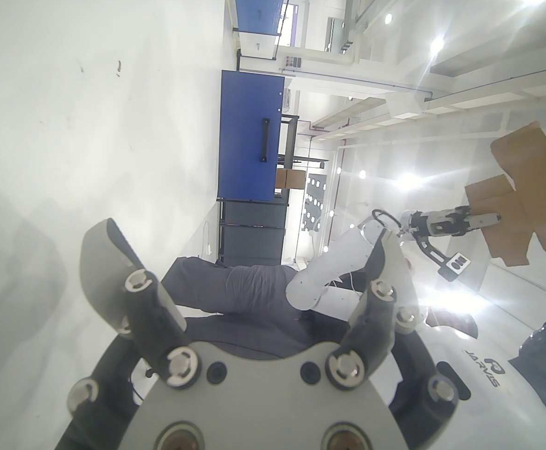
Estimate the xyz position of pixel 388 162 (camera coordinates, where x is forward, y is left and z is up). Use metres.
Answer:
(6.194, -3.239, 1.760)

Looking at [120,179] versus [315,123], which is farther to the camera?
[315,123]

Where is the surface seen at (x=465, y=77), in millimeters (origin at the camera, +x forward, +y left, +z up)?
(4108, -3845, 2938)

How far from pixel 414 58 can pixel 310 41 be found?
97.14 inches

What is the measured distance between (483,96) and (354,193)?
3.98 metres

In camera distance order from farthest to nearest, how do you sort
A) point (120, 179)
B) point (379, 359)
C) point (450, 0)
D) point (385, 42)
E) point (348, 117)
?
point (348, 117) > point (385, 42) > point (450, 0) > point (120, 179) > point (379, 359)

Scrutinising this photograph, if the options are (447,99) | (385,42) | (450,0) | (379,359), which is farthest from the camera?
(385,42)

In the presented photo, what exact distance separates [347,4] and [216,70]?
671.6 cm

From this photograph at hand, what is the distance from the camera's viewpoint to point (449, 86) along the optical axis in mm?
4492

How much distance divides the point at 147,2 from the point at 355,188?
768.0cm

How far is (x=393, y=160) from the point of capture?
19.688ft

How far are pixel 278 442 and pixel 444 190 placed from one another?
6295 mm

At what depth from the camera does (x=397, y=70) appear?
16.451 feet

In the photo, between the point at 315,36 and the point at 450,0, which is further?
the point at 315,36

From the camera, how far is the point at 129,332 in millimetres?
72

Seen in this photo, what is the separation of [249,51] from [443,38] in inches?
156.66

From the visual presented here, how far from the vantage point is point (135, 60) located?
165 millimetres

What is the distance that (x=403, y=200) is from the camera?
231.19 inches

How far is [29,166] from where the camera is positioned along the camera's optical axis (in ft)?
0.28

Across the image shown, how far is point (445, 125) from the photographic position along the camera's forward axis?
4.74 metres

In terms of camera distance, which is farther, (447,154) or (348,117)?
(348,117)

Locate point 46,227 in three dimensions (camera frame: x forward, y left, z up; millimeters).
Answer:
(97, 108, -1)

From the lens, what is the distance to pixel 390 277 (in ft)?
0.30
